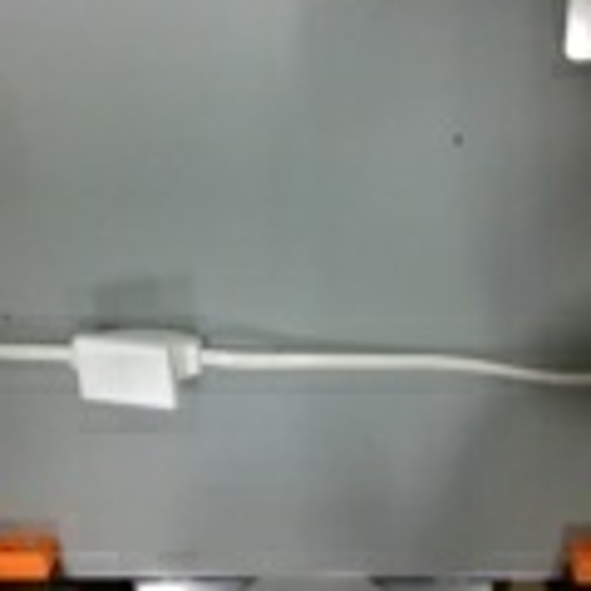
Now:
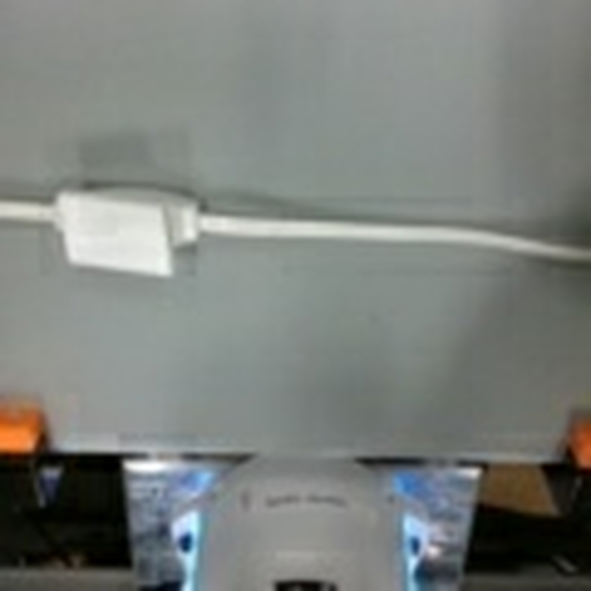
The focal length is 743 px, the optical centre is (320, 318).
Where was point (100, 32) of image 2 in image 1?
[114, 198]
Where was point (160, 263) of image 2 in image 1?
[165, 397]
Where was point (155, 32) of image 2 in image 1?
[161, 196]
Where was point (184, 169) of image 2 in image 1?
[188, 311]
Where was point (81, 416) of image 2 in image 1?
[91, 542]
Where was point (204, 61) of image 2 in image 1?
[204, 219]
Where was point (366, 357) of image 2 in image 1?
[363, 477]
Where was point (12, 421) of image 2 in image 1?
[26, 549]
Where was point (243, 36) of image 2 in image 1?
[238, 197]
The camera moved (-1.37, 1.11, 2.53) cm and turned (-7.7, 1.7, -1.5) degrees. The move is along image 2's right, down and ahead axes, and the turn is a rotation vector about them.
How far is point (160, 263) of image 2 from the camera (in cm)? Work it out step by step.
In image 1: (165, 397)
Lens distortion: small
Without the rotation = (165, 397) rotated by (7.7, -1.7, 1.5) degrees = (142, 293)
Disparity in y = 293 - 263 = 30 px
Pixels from centre = 293 - 318 = -25 px
Depth = (focal length × move down - pixels from centre × move ahead) / disparity = (743 × 1.11 - (-25) × 2.53) / 30 = (824.73 - (-63.25)) / 30 = 887.98 / 30 = 29.6 cm
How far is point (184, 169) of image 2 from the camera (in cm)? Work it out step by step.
In image 1: (188, 311)
Lens distortion: small
Without the rotation = (188, 311) rotated by (7.7, -1.7, 1.5) degrees = (165, 206)
Disparity in y = 206 - 169 = 37 px
Pixels from centre = 206 - 318 = -112 px
Depth = (focal length × move down - pixels from centre × move ahead) / disparity = (743 × 1.11 - (-112) × 2.53) / 37 = (824.73 - (-283.36)) / 37 = 1108.09 / 37 = 29.9 cm
